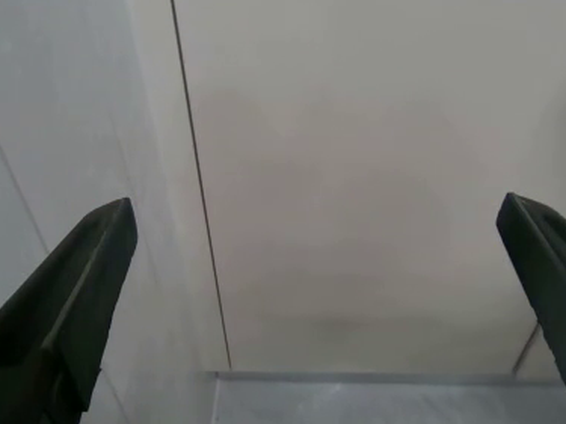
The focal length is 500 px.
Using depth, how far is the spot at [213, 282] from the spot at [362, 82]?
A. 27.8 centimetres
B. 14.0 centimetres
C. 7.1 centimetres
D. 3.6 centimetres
A. 27.8 centimetres
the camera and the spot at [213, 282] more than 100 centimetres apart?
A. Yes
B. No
B. No
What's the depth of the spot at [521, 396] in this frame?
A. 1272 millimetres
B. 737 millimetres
B. 737 millimetres
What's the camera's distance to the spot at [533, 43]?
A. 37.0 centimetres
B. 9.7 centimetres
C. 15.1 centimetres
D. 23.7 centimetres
A. 37.0 centimetres
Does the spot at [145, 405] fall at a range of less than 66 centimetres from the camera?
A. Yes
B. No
A. Yes
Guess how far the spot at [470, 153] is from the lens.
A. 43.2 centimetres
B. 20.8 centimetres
A. 43.2 centimetres
